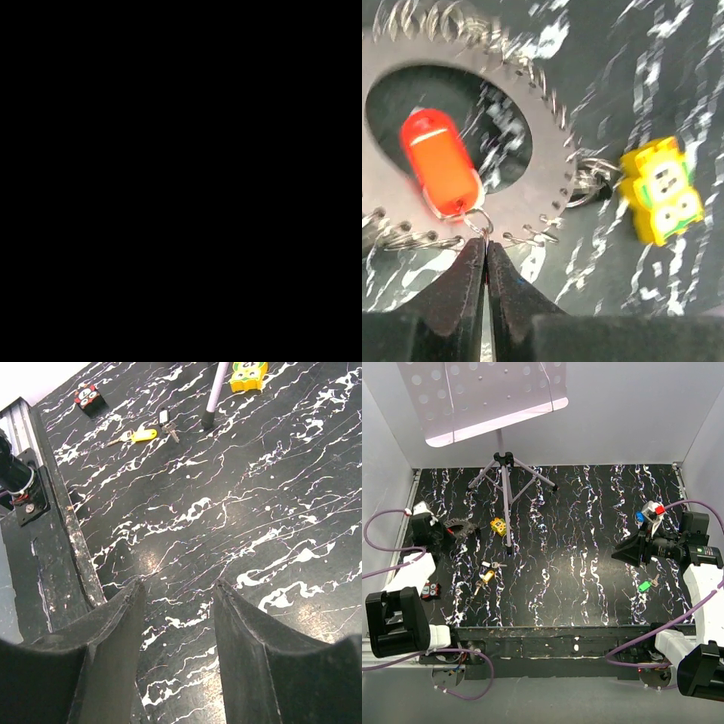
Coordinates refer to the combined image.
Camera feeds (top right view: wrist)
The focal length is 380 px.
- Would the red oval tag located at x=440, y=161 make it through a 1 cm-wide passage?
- No.
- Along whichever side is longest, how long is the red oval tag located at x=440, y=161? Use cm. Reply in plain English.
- Estimated 5.6 cm.
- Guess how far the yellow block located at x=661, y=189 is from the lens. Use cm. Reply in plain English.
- 27.0 cm or so.
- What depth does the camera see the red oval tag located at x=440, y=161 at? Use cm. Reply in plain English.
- Estimated at 17.9 cm.
